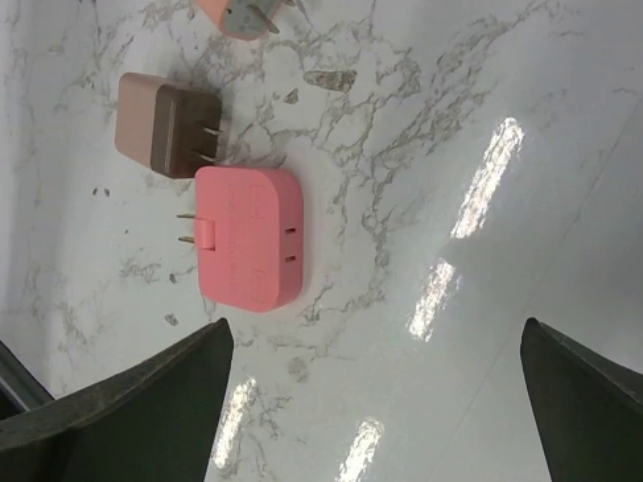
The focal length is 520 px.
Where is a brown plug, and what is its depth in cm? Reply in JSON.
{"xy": [168, 123], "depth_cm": 22.9}
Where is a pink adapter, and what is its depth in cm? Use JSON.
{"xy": [247, 239], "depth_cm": 23.0}
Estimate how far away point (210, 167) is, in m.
0.235
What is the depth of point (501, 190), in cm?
18.6
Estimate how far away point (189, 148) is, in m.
0.239
